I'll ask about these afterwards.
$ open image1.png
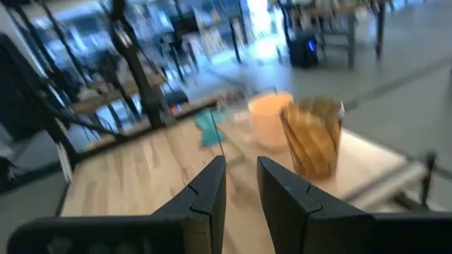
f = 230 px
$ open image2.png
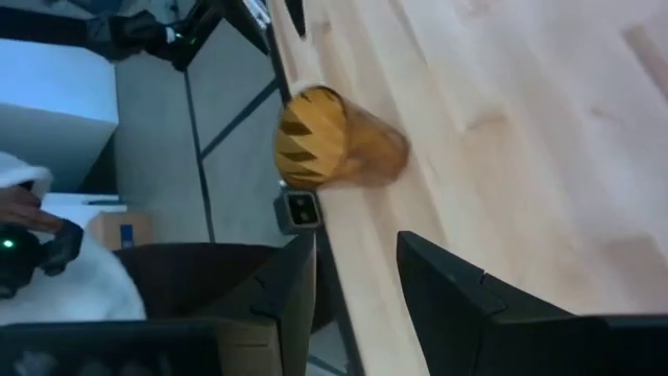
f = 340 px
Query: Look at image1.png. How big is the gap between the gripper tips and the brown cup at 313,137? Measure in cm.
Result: About 23.6 centimetres straight-line.
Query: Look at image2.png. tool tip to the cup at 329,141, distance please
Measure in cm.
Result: 19.0 centimetres.
